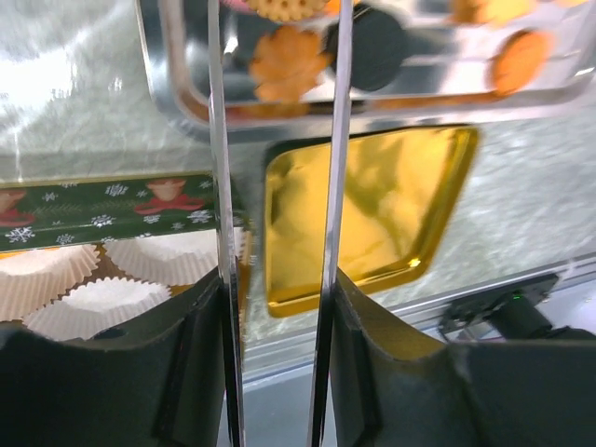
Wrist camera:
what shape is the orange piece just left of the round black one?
It's flower-shaped, with a scalloped edge.
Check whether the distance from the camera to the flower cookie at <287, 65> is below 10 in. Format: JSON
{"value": true}
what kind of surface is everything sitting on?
a light grey speckled countertop
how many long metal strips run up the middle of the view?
two
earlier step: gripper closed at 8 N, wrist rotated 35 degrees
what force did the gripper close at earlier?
It closed at 8 N.
